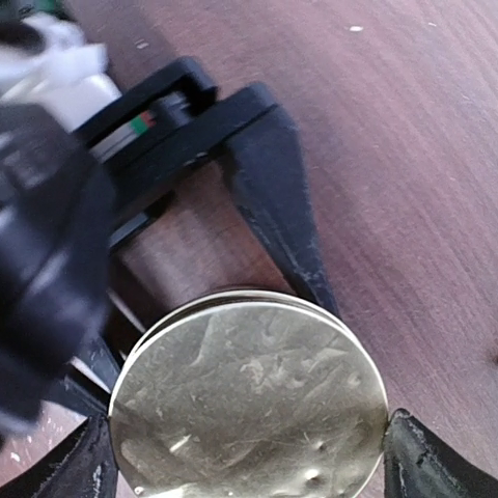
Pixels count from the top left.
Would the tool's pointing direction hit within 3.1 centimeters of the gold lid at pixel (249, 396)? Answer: yep
